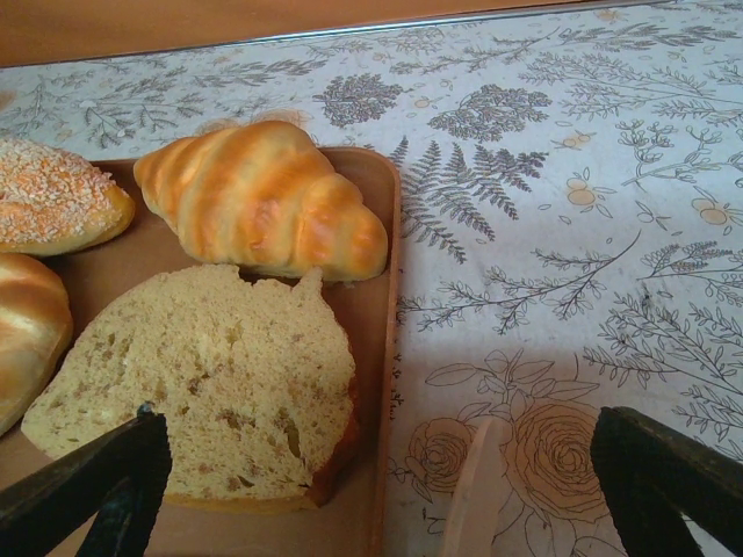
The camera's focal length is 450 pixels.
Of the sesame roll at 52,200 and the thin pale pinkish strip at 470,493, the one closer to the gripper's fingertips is the thin pale pinkish strip.
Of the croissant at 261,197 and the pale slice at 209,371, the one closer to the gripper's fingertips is the pale slice.
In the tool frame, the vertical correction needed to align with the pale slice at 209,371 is 2.9 cm down.
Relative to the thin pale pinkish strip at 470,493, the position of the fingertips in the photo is higher.
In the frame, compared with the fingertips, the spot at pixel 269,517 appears lower.
